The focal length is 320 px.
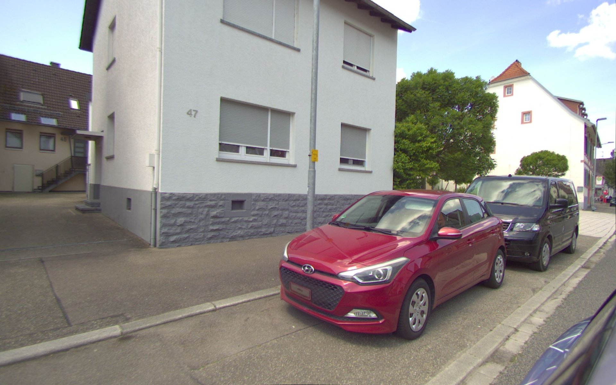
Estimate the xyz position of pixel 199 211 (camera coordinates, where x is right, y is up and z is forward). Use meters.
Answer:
(-2.28, -0.48, 6.97)

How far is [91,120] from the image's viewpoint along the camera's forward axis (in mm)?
13003

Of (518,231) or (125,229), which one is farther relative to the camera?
(125,229)

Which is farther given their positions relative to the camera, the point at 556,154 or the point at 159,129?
the point at 556,154

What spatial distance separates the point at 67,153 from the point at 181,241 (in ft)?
73.9

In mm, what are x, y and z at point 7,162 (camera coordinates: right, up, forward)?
(-19718, 1711, 21204)

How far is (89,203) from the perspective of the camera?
1134 cm

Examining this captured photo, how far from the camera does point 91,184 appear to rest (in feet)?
41.8

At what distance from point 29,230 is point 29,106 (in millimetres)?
19815

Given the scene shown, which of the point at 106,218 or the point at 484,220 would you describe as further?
the point at 106,218

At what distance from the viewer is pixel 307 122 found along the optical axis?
29.2 ft

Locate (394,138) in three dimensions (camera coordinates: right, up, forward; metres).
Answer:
(3.26, 1.74, 11.47)

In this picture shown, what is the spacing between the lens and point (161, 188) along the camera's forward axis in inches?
255

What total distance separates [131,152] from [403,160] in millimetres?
8710

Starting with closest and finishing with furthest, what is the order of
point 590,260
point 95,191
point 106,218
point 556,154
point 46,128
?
1. point 590,260
2. point 106,218
3. point 95,191
4. point 46,128
5. point 556,154

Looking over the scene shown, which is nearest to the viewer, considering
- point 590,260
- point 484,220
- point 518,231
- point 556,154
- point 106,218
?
point 484,220

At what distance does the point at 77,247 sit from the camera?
634 cm

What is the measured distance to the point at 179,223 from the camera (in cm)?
666

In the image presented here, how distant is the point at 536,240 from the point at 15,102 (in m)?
29.4

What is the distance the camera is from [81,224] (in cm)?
886

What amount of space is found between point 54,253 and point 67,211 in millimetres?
6764

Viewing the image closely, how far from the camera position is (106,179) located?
10.7m

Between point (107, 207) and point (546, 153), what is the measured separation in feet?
101
